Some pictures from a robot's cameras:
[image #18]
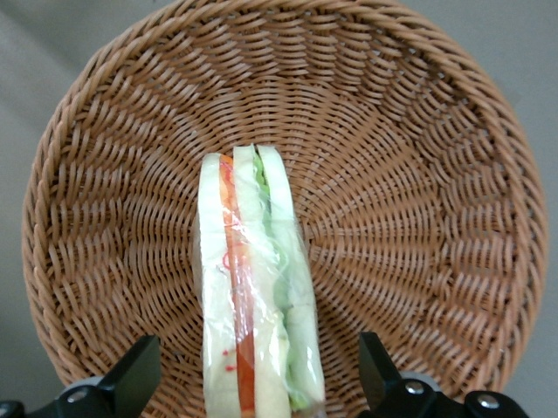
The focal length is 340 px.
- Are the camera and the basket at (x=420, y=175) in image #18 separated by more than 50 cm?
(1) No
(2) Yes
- (1)
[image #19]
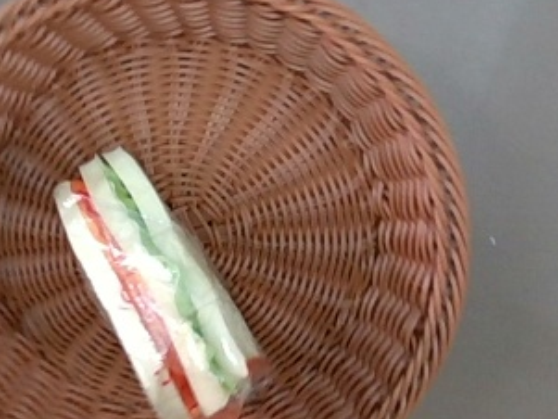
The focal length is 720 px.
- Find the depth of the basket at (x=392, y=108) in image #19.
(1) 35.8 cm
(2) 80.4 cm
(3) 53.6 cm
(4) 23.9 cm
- (1)
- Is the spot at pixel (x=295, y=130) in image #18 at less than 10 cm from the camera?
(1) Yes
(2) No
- (2)
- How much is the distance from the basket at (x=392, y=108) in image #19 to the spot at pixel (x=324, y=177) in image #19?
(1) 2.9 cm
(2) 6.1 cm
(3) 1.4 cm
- (2)
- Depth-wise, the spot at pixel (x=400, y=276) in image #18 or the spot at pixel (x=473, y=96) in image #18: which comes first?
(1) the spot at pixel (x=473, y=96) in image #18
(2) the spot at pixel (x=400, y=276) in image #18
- (1)
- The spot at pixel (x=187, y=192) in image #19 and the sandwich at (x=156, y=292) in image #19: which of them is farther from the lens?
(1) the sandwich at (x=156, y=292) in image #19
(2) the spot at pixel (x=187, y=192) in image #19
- (2)
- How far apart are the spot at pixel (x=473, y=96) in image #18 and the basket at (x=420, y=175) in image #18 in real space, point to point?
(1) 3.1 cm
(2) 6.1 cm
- (2)
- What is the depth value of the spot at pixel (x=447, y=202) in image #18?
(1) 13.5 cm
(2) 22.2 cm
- (2)
